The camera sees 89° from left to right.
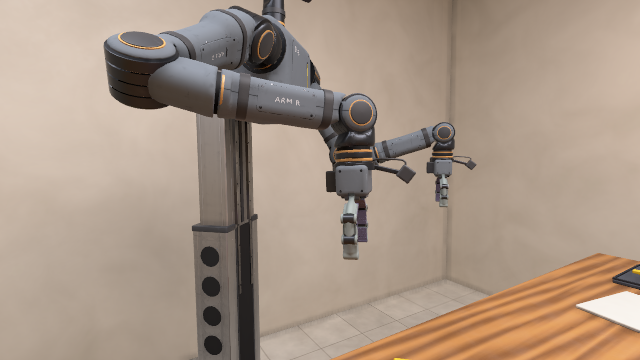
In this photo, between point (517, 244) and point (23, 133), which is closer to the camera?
point (23, 133)

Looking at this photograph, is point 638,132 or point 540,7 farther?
point 540,7

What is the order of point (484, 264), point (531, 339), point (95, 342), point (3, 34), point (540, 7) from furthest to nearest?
point (484, 264) > point (540, 7) > point (95, 342) > point (3, 34) > point (531, 339)

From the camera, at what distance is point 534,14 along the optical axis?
2220 mm

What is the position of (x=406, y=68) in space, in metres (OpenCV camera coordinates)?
(0.670, -0.864, 2.531)

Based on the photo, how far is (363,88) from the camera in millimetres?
2329

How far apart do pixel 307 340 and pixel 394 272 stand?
939 millimetres

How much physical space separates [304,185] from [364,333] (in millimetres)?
1014

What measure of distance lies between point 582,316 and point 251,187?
3.113 feet

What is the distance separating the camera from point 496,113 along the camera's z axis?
97.54 inches

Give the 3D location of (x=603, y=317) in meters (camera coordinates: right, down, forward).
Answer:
(0.677, 0.328, 0.780)

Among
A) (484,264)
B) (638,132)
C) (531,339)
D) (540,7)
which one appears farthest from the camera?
(484,264)

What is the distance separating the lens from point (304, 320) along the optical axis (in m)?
2.200

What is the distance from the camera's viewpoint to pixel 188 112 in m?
1.737

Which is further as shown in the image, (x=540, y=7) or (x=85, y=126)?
(x=540, y=7)

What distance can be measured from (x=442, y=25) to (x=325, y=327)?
2518mm

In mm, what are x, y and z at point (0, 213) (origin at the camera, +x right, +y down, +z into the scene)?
(-1349, 141, 1380)

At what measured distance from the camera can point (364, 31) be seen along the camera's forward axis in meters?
2.300

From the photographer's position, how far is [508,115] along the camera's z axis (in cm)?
240.2

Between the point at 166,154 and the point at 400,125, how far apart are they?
167.8 centimetres

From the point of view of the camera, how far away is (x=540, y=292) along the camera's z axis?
0.933 m

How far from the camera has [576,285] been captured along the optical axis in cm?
98.0

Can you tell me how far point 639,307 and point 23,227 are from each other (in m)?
2.178
